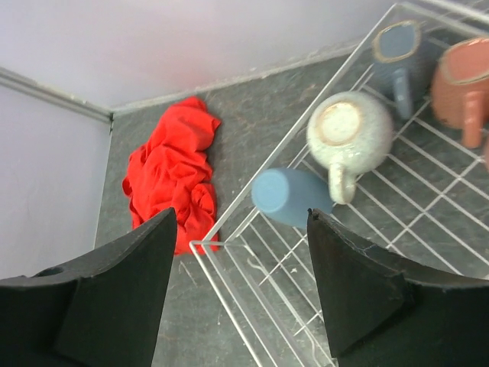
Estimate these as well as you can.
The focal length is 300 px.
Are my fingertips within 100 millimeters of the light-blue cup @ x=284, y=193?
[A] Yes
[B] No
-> B
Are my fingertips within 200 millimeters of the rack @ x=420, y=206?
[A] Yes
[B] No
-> B
